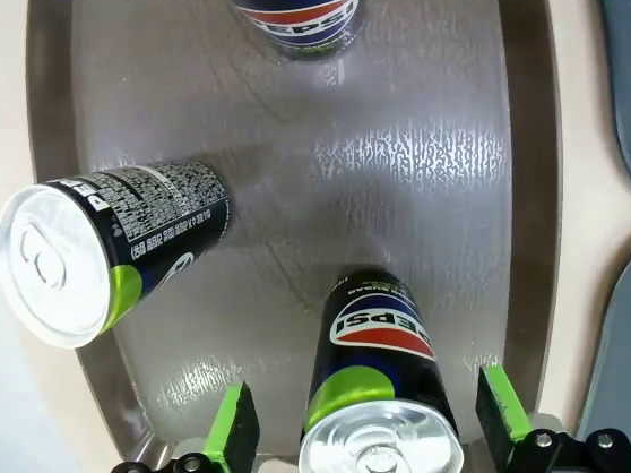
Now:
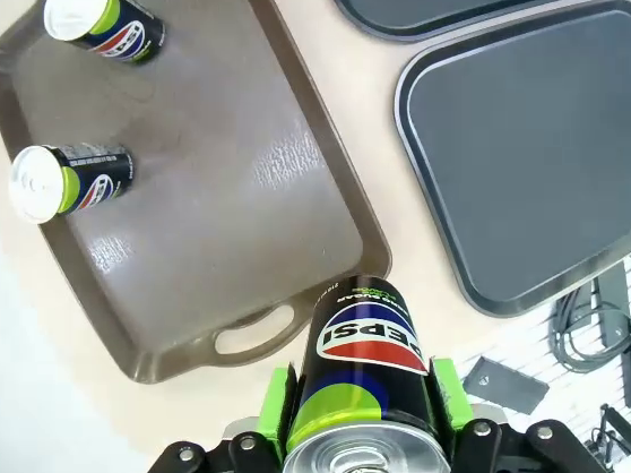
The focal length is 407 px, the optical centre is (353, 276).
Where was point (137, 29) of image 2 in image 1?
[348, 11]
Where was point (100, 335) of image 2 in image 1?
[103, 412]
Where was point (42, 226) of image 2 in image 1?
hidden
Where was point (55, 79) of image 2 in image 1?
[141, 14]
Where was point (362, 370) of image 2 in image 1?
on the gripper
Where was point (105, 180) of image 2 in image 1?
[185, 261]
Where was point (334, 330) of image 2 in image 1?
moved
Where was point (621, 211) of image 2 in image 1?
out of view
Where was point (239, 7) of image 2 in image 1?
[488, 45]
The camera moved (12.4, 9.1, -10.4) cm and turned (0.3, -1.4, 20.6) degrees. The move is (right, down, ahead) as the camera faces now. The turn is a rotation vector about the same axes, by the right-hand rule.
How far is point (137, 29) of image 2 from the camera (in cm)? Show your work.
In image 1: (348, 11)
Lens distortion: too large to triangulate
Depth ≈ 22.8 cm
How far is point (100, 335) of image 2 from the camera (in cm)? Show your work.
In image 1: (103, 412)
Lens distortion: too large to triangulate
Depth ≈ 34.3 cm
